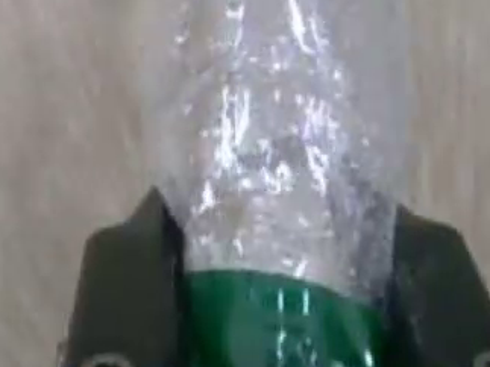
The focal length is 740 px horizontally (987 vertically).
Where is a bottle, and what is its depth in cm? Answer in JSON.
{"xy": [278, 40], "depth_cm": 11.8}
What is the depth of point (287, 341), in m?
0.102
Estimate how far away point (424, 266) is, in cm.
11.0
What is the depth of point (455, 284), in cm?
10.7
